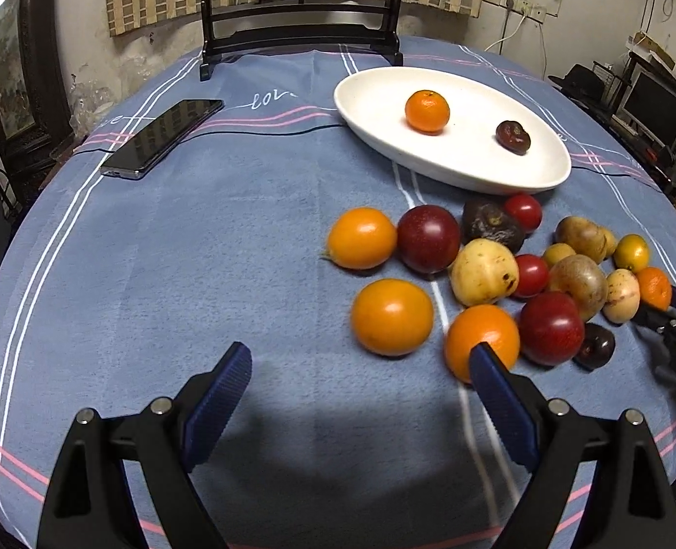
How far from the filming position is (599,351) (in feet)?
0.396

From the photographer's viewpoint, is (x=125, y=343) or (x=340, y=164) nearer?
(x=125, y=343)

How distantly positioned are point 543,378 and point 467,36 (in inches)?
52.69

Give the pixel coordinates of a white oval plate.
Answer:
(456,167)

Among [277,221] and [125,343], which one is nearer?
[125,343]

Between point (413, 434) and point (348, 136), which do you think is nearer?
point (413, 434)

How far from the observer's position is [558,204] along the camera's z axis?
22.3 cm

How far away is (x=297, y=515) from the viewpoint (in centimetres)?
9.7

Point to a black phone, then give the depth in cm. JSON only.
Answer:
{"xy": [164, 138], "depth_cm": 25.2}

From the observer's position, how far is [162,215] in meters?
0.199

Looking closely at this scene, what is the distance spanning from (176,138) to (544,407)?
342 millimetres

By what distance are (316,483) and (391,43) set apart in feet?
2.003

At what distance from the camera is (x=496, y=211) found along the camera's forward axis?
0.182 m

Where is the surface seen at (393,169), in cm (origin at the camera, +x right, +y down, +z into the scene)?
(4.5, -8.7, 23.4)

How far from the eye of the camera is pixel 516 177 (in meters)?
0.236

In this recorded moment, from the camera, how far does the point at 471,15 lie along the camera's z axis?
70.4 cm

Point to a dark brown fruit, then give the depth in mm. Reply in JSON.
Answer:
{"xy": [513, 138], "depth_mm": 252}

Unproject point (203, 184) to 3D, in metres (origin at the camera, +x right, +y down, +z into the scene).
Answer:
(-0.110, -0.071, 0.218)

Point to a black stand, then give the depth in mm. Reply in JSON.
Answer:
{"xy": [300, 38], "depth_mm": 420}

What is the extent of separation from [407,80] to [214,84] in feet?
0.919

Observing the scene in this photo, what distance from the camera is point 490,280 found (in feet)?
0.462
